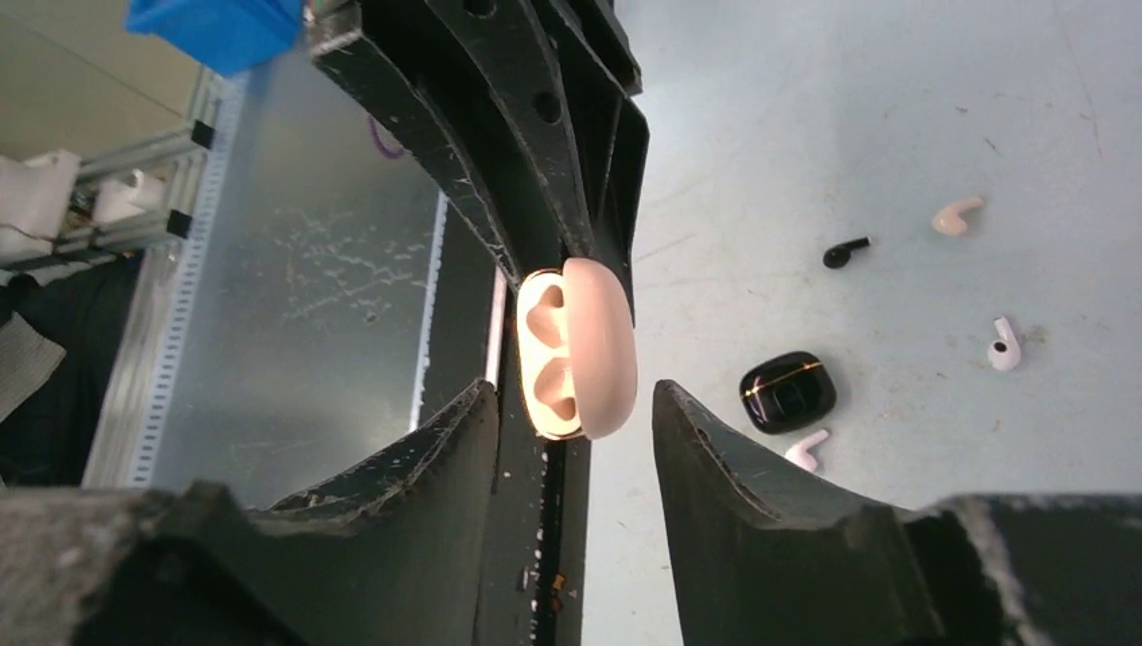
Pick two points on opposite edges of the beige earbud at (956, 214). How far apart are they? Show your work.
Actual span: about 2.7 cm
Endpoints: (944, 234), (967, 197)
Span in pixels = sqrt((967 - 944)^2 + (234 - 197)^2) = 44 px
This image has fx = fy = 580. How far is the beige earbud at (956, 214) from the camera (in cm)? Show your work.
Depth = focal length * actual span / span in pixels = 580 * 2.7 / 44 = 35.6 cm
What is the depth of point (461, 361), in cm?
47.4
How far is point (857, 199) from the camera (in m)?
0.38
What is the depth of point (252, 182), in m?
0.67
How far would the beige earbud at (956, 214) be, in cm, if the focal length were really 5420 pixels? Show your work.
Depth = focal length * actual span / span in pixels = 5420 * 2.7 / 44 = 332.6 cm
